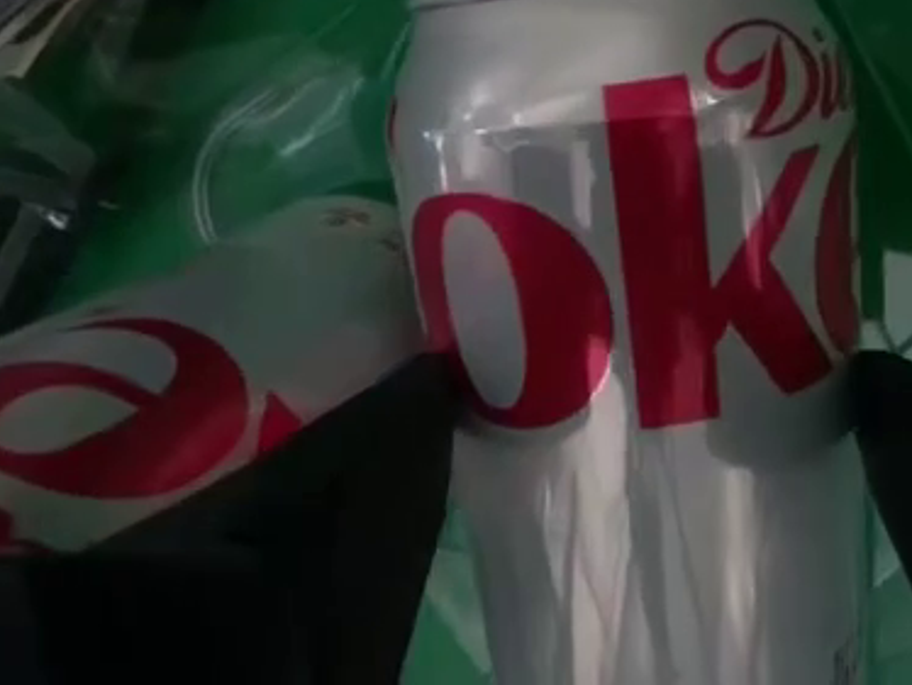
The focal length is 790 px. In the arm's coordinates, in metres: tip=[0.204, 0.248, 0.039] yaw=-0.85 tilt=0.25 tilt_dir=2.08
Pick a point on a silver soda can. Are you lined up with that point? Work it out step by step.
Silver soda can: pixel (630, 247)
Going straight down, the gripper lands at: (649, 391)
Offset right in the image ≈ 0.000 m
Offset up in the image ≈ 0.025 m
Image right, in the arm's axes = (cos(yaw), sin(yaw)) = (cos(-0.85), sin(-0.85)) = (0.660, -0.751)
Image up, in the arm's axes = (-sin(yaw), cos(yaw)) = (0.751, 0.660)
Move = offset right × image right + offset up × image up = 0.000 × (0.660, -0.751) + 0.025 × (0.751, 0.660) = (0.019, 0.017) m
Target = tip + move = (0.204, 0.248) + (0.019, 0.017) = (0.223, 0.265) m
Distance to move = √(0.019² + 0.017²) = 0.025 m
Lined up (within 0.02 m)? 0.025 ≥ 0.02, so no
